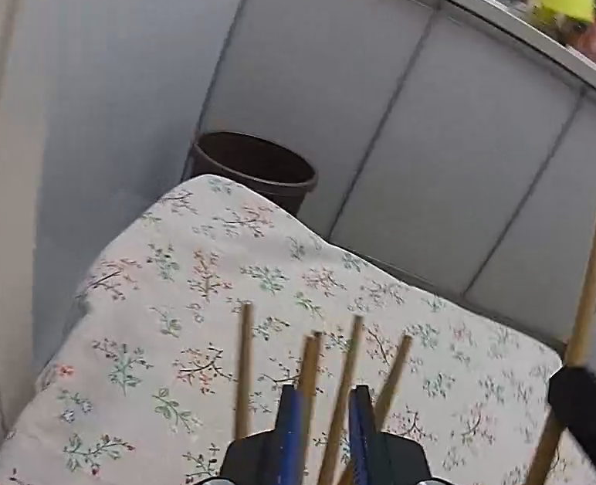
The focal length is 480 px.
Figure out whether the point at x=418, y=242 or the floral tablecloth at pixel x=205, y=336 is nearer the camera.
The floral tablecloth at pixel x=205, y=336.

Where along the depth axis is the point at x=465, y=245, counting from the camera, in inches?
45.7 inches.

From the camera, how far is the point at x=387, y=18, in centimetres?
94.8 centimetres.

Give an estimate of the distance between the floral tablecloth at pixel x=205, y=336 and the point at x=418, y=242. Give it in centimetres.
84.7 centimetres.

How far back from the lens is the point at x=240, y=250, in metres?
0.538 metres.

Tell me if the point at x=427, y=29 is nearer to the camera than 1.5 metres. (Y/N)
Y.

